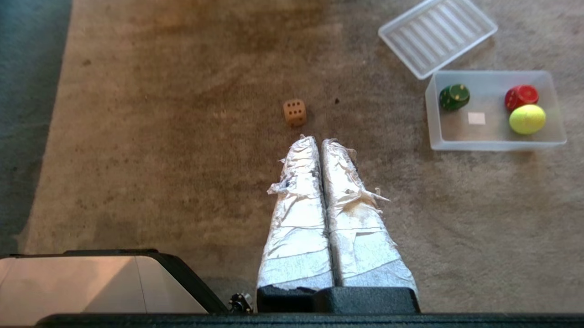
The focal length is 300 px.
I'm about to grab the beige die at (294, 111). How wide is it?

Roughly 55 mm

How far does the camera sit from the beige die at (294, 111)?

Roughly 704 mm

